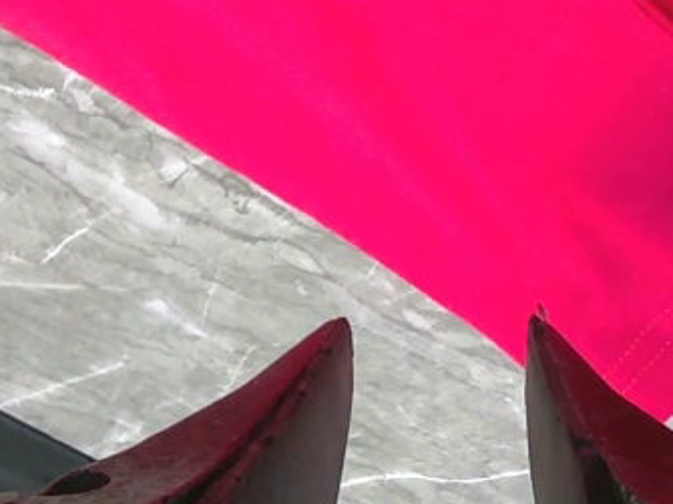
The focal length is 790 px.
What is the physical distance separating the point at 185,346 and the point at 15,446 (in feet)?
0.477

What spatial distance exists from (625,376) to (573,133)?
0.081m

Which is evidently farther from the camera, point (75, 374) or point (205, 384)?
point (75, 374)

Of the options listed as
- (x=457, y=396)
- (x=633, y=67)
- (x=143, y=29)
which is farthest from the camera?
(x=457, y=396)

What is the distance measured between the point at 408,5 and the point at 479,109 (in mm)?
28

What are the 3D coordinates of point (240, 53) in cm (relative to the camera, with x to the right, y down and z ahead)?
(-2.2, -4.6, 18.8)

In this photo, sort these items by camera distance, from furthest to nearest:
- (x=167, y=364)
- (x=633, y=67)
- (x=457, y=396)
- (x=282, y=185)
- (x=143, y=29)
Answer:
(x=167, y=364) > (x=457, y=396) > (x=282, y=185) > (x=143, y=29) > (x=633, y=67)

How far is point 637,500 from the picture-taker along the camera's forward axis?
0.211ft

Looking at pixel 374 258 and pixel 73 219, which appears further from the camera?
pixel 73 219

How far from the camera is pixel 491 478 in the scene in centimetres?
28.5

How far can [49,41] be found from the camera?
0.669 feet

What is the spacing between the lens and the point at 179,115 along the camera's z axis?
0.683ft

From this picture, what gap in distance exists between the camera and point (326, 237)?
227 mm

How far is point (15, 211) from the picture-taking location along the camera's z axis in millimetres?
265

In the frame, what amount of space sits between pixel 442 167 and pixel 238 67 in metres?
0.054

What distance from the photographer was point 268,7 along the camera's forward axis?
17.7 centimetres

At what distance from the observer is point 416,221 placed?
206 mm

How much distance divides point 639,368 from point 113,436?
0.760 feet

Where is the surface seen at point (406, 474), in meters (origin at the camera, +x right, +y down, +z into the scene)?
(0.027, 0.085, 0.302)

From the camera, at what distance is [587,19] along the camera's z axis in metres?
0.152

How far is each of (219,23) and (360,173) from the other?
0.160 feet

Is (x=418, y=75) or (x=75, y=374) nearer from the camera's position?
(x=418, y=75)

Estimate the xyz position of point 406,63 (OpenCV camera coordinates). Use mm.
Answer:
(16, -42, 173)
